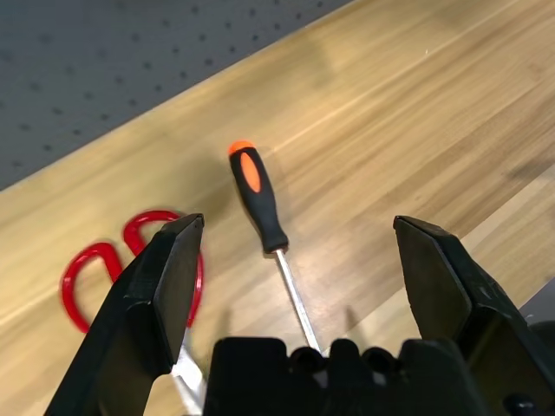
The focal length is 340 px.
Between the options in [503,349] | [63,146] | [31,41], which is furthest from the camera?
[63,146]

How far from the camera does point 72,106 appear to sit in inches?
9.32

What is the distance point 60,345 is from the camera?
213mm

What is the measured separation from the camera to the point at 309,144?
264 millimetres

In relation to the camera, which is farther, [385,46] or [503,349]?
[385,46]

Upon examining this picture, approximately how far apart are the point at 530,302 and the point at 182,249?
0.217 meters

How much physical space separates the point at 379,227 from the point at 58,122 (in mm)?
236

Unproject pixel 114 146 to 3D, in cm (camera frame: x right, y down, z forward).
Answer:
(-12.9, -5.0, 27.2)

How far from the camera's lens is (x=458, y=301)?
8.2 cm

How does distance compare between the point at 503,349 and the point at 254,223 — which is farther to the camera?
the point at 254,223

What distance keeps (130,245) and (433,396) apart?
0.220m

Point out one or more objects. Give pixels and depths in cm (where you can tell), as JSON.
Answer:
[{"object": "red-handled scissors", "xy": [114, 269]}, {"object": "black-and-orange screwdriver", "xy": [258, 199], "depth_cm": 23.1}]

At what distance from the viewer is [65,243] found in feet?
0.793

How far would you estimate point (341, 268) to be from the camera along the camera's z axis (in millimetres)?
223

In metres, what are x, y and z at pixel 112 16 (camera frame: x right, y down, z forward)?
(-0.102, -0.120, 0.212)

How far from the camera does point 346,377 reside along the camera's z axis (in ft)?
0.187

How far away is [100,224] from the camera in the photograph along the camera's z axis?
0.810 ft

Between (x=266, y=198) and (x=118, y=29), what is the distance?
0.475ft
